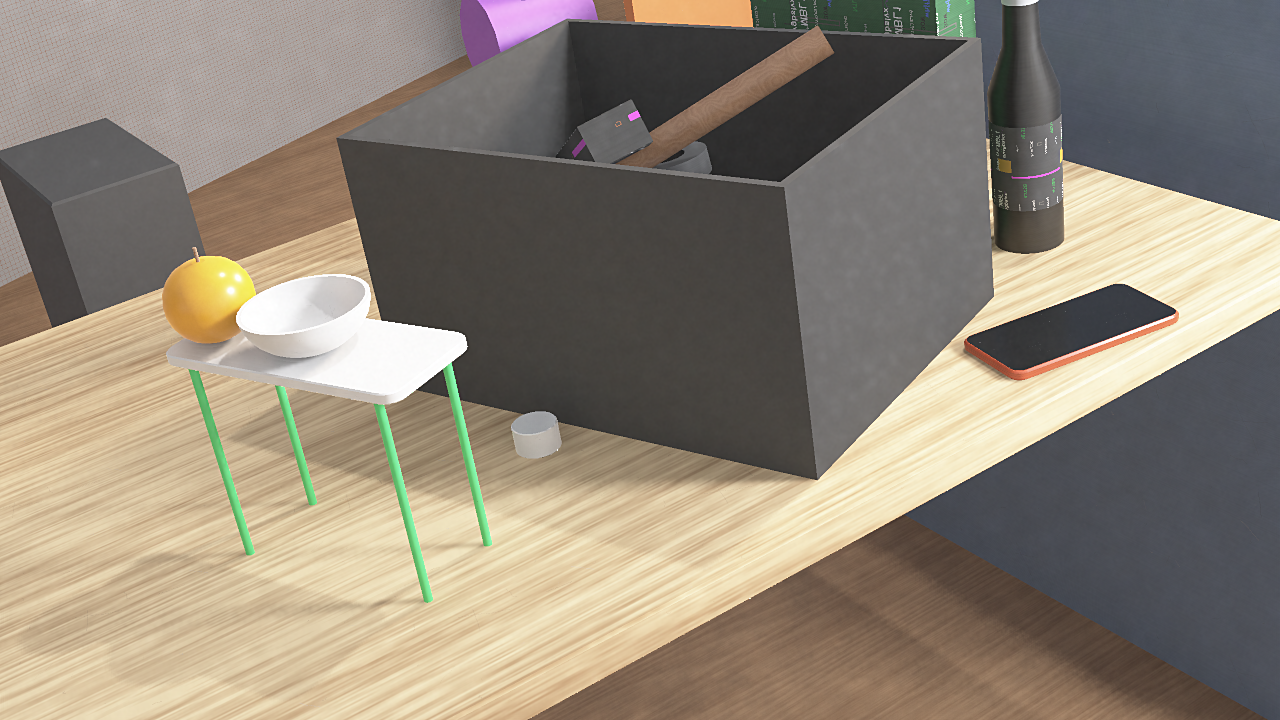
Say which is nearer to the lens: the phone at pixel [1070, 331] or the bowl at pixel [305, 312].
It looks like the bowl is nearer.
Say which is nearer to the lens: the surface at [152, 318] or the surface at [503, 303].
It looks like the surface at [503, 303] is nearer.
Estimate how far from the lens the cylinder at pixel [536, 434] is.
Its depth is about 1.19 m.
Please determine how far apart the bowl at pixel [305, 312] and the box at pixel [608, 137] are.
Roughly 0.29 m in a straight line.
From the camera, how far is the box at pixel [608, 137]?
It's roughly 1.23 m from the lens.
